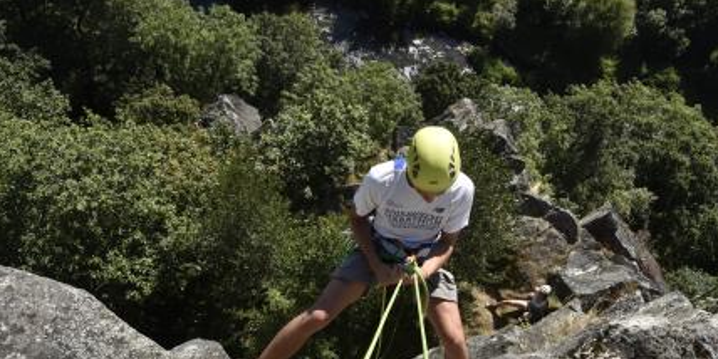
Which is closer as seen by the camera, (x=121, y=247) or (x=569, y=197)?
(x=121, y=247)

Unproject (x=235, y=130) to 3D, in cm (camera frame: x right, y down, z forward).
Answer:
(-540, -219, 3033)

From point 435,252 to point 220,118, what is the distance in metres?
24.4

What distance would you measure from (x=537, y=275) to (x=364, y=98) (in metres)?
14.1

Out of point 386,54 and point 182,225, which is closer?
point 182,225

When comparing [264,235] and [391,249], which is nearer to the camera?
[391,249]

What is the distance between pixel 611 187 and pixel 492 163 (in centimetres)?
1982

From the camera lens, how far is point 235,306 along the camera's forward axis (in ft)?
60.1

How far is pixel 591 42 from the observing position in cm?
5998

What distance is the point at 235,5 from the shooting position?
187 ft

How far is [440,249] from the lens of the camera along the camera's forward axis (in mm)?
8516

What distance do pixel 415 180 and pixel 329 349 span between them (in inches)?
300

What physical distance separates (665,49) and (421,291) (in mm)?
66529

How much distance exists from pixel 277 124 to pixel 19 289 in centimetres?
1848

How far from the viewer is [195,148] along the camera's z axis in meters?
23.6

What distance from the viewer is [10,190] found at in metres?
17.4

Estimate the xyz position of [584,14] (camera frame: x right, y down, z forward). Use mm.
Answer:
(20251, -14845, 58534)

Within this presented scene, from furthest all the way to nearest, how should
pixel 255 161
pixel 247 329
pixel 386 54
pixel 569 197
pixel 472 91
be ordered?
pixel 386 54, pixel 472 91, pixel 569 197, pixel 255 161, pixel 247 329

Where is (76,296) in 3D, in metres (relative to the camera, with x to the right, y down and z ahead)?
(-3.46, 1.43, 8.65)

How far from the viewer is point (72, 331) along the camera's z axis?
27.0ft

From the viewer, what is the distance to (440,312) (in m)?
8.35

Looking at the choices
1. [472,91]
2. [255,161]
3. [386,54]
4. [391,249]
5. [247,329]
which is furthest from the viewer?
[386,54]

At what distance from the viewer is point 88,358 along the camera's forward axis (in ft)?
26.4
